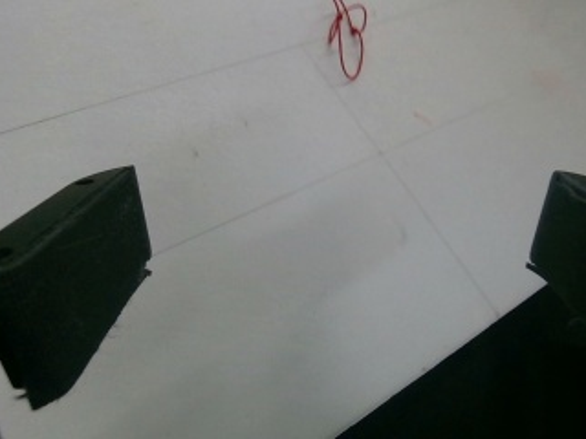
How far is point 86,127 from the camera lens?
0.210 metres

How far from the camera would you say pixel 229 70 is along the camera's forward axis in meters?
0.236

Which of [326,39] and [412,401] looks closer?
[412,401]

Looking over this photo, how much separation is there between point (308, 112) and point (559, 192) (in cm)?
16.8

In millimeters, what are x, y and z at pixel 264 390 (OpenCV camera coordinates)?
(-12, 71, 166)

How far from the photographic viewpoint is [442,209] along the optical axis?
212 millimetres

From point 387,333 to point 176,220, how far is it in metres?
0.113

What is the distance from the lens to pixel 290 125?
0.224 meters

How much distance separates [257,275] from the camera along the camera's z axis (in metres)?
0.186

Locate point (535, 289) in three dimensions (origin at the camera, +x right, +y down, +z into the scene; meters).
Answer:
(0.126, 0.037, 0.199)

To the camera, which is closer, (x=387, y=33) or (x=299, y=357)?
(x=299, y=357)

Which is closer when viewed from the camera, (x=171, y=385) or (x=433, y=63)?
(x=171, y=385)

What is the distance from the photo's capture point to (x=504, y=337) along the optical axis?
0.187 m

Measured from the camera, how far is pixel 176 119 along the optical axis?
21.8cm

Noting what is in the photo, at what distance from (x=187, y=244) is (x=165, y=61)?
0.116 m

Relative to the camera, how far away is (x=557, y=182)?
79mm

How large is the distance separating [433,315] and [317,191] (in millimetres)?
84

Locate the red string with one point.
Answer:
[347, 33]
